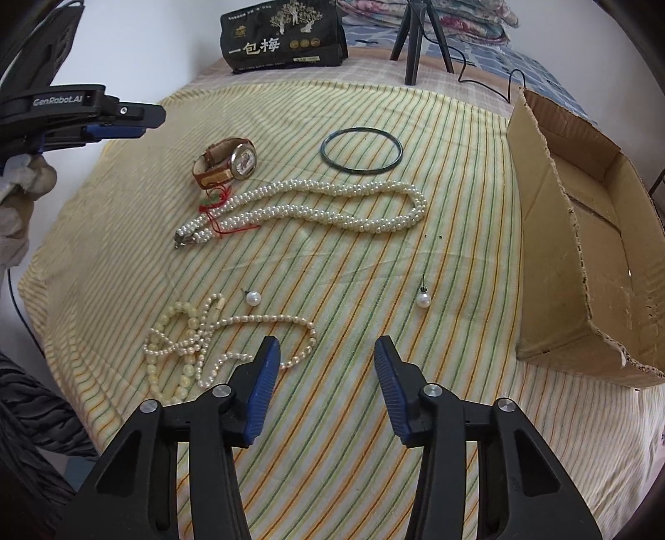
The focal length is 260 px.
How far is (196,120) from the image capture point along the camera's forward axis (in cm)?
27.2

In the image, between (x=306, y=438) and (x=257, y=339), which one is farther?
(x=257, y=339)

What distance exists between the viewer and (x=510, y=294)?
0.419ft

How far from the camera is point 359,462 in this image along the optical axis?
10.2cm

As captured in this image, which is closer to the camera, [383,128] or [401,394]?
[401,394]

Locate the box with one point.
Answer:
(582, 249)

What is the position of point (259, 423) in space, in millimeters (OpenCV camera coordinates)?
(-22, 47, 70)

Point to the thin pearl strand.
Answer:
(233, 337)

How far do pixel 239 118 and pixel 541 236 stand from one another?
32.0cm

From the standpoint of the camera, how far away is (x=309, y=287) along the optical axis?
14.6cm

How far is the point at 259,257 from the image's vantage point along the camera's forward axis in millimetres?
160

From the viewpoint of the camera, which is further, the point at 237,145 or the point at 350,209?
the point at 237,145

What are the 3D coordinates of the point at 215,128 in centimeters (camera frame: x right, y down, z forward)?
(-13.4, -17.9, 25.0)

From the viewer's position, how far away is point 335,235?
0.521 ft

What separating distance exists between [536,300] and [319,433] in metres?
0.135

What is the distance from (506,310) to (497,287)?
1.5 centimetres

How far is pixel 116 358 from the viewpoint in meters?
0.138

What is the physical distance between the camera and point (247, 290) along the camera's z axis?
15.1cm

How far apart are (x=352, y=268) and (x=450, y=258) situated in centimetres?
6.1
